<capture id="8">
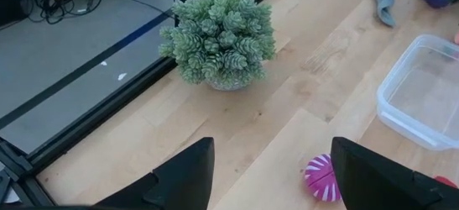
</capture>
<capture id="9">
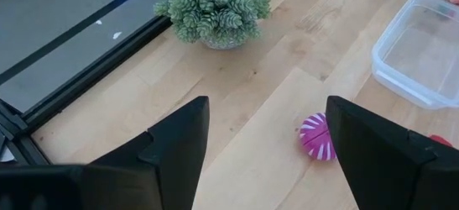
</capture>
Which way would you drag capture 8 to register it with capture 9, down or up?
up

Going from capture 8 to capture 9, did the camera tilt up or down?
down

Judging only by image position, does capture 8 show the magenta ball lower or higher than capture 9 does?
lower

